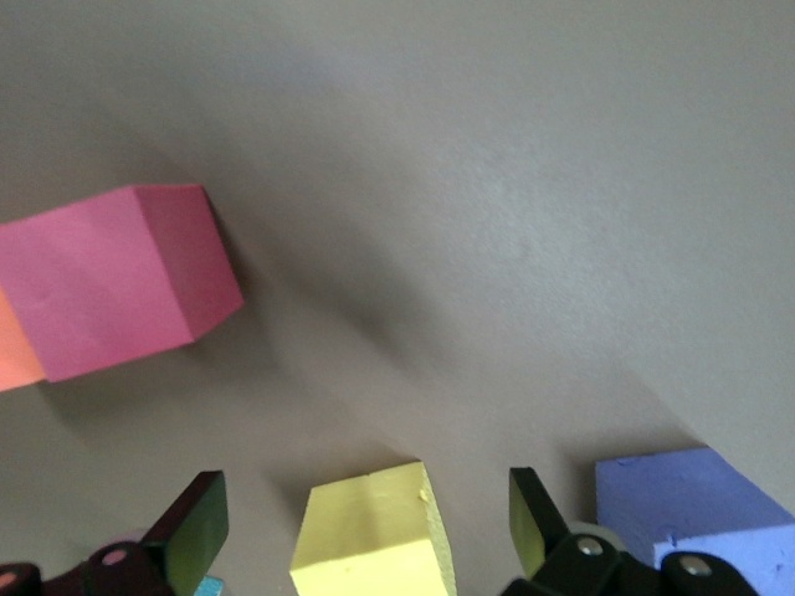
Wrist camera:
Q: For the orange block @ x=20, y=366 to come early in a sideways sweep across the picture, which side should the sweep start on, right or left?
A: left
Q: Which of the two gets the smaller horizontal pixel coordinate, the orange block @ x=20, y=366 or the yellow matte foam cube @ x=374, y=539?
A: the orange block
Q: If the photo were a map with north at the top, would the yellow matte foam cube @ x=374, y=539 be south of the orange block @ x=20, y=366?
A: yes
